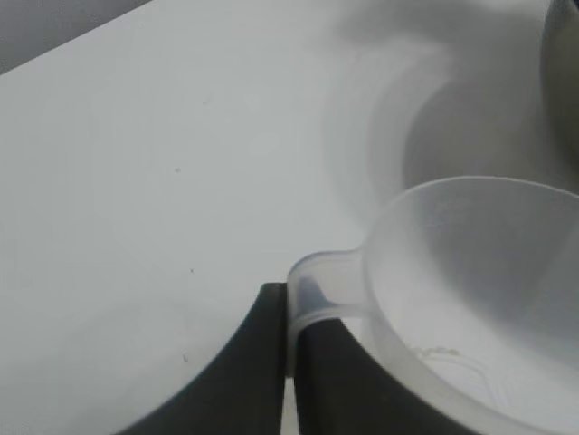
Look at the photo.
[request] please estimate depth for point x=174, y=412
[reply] About 66 mm from the camera.
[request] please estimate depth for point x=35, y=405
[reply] About 193 mm from the camera.
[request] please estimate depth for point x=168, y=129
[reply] About 280 mm from the camera.
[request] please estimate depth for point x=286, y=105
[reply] About 292 mm from the camera.
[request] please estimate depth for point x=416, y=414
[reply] About 65 mm from the camera.
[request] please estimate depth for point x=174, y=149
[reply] About 272 mm from the camera.
